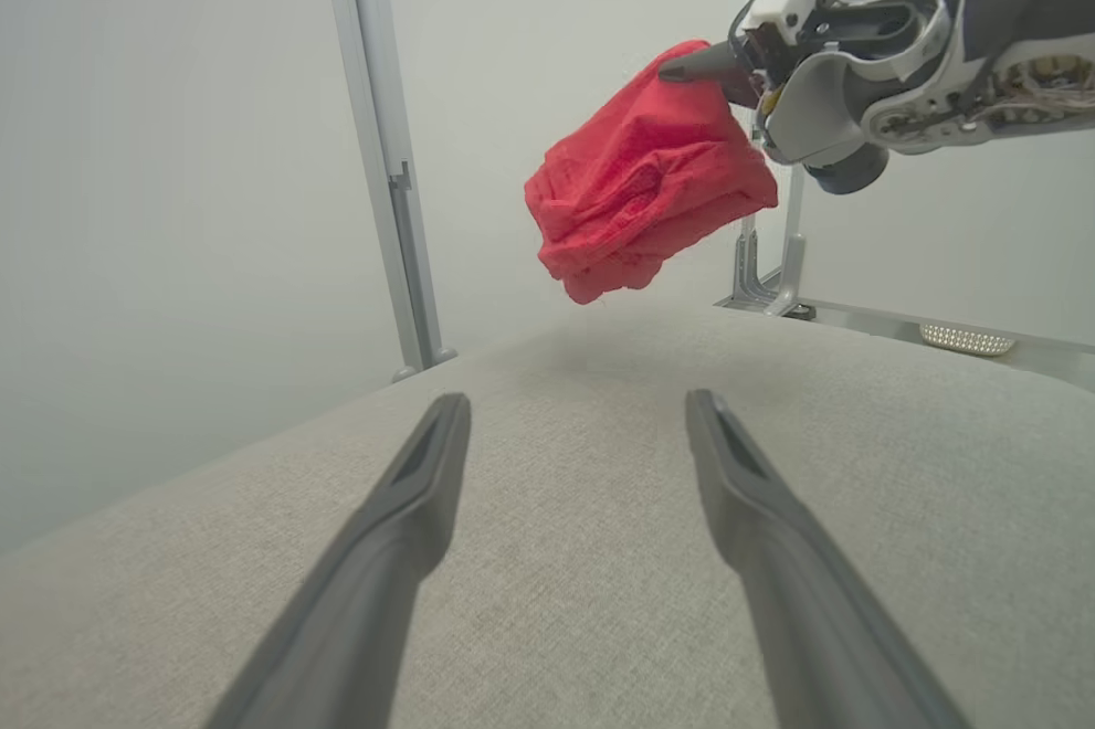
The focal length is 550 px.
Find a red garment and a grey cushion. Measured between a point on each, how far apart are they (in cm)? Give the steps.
Red garment: pixel (642, 183), depth: about 34.7 cm
Grey cushion: pixel (929, 445), depth: about 30.4 cm
Offset across the image: about 22.6 cm
Depth offset = 34.7 - 30.4 = 4.3 cm
Total distance = sqrt(offset across the image^2 + depth offset^2) = sqrt(22.6^2 + 4.3^2) = 23.0 cm
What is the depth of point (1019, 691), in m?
0.175
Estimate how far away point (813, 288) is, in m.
1.350
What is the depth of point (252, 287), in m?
0.571
